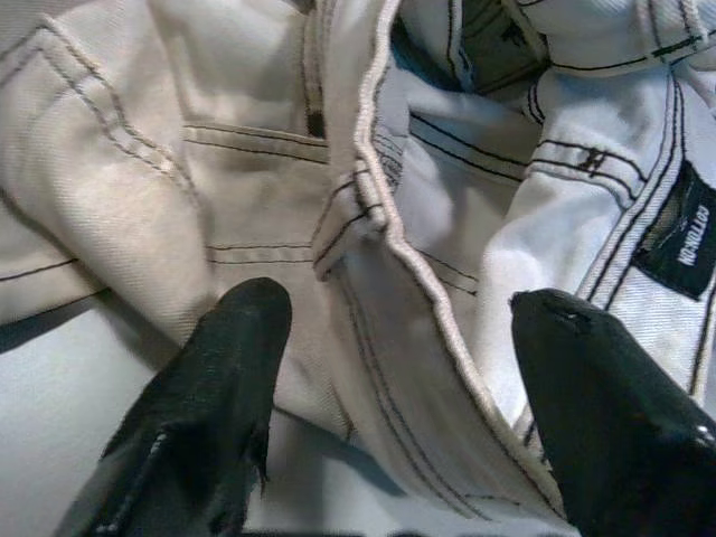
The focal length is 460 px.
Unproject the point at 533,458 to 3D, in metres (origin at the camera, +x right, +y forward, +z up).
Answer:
(0.032, 0.085, -0.036)

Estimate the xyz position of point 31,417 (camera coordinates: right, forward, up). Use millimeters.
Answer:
(-78, 108, -35)

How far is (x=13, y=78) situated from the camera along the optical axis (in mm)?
107

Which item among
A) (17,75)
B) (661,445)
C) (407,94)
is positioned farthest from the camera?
(407,94)

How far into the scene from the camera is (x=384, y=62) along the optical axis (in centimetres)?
9.3

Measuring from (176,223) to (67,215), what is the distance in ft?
0.079

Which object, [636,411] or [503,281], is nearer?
[636,411]

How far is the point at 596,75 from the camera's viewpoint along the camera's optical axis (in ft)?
0.456

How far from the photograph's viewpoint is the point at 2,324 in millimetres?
112

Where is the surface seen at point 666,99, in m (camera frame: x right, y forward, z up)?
(0.091, 0.135, 0.051)

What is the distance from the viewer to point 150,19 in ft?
0.399

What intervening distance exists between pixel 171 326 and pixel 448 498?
3.10 inches

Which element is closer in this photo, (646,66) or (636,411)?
(636,411)

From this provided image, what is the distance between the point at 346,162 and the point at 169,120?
0.067m

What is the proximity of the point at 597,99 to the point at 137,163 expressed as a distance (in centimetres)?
13.5

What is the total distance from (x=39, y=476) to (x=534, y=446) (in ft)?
0.358

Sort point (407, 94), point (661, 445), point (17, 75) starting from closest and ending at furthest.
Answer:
1. point (661, 445)
2. point (17, 75)
3. point (407, 94)

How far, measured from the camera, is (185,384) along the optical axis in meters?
0.063

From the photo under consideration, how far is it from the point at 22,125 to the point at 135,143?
0.080 feet

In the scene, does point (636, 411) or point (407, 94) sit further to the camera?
point (407, 94)

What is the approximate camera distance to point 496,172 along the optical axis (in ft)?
0.522

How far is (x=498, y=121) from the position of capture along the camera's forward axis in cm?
15.8

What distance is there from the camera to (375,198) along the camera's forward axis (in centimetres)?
8.4
